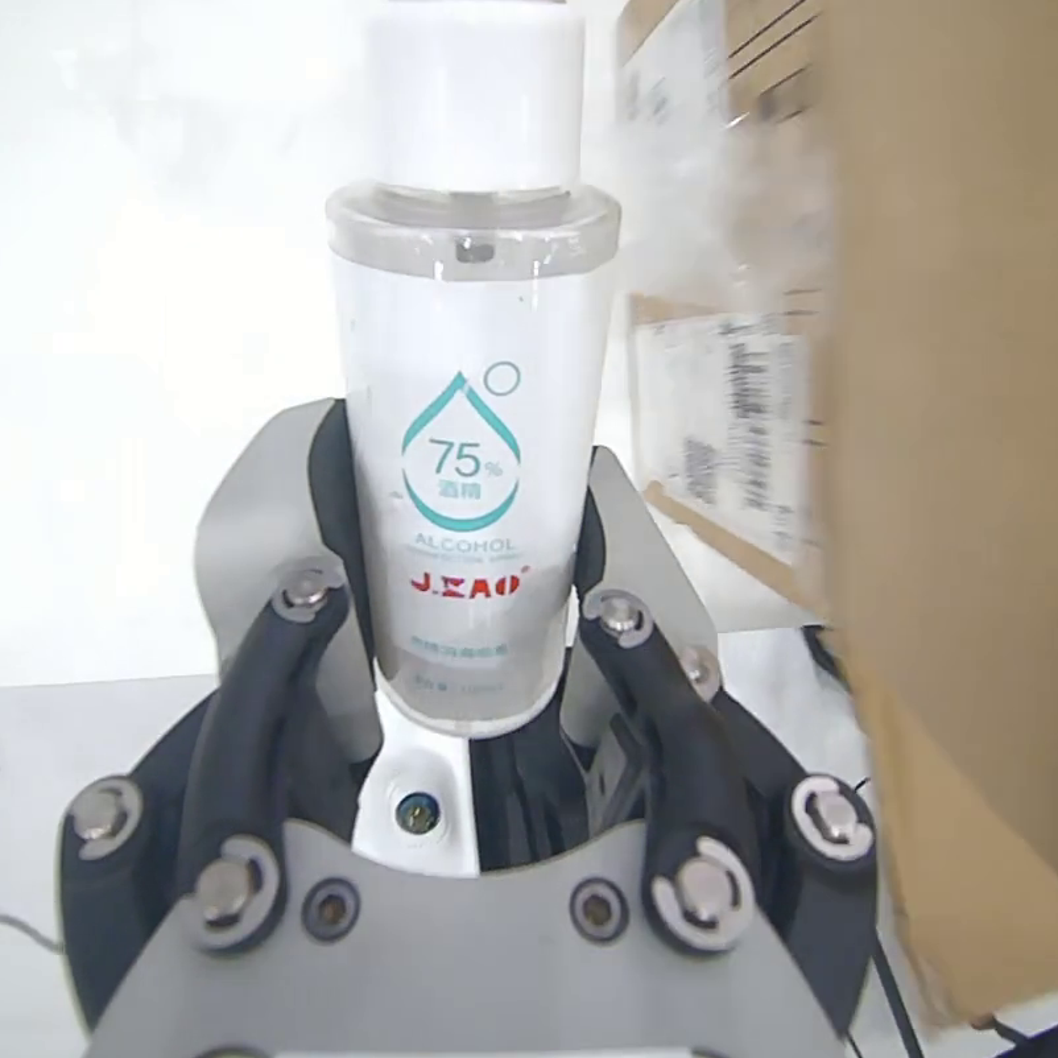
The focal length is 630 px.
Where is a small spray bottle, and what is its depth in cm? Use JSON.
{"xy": [475, 277], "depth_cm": 7.9}
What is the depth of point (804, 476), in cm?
18.6
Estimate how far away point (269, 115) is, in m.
0.281
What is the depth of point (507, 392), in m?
0.087
